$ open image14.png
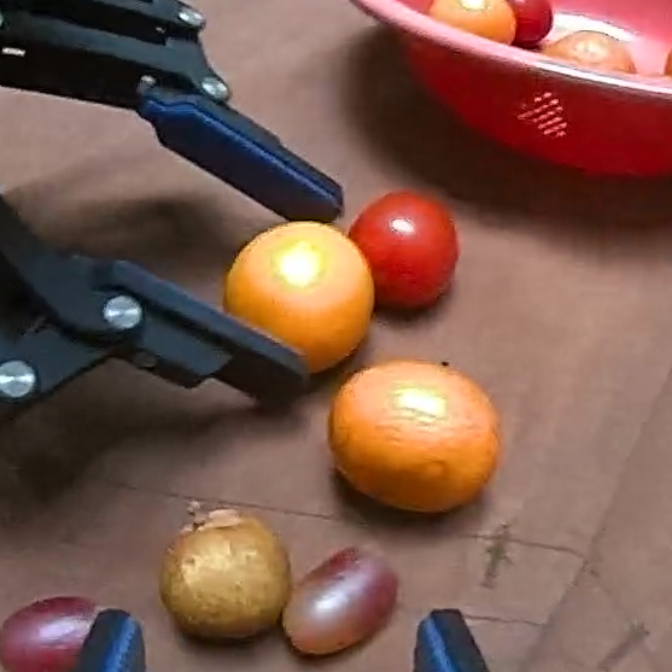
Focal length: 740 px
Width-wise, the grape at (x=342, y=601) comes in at 18 mm.
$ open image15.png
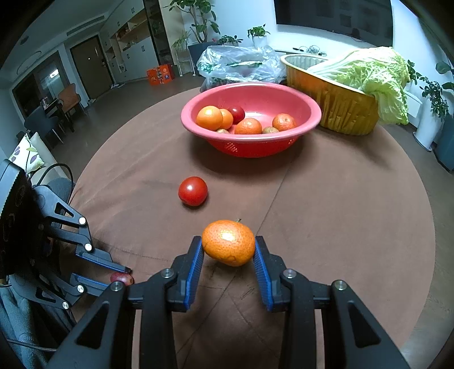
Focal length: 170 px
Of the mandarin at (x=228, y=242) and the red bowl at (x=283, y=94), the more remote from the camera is the red bowl.
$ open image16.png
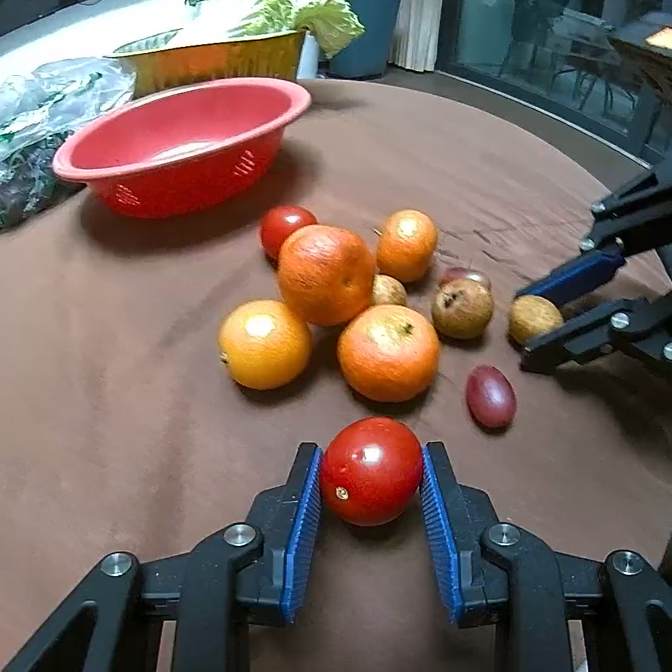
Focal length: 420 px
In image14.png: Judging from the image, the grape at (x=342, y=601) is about 26 mm long.
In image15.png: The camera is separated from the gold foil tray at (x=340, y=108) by 209 mm.
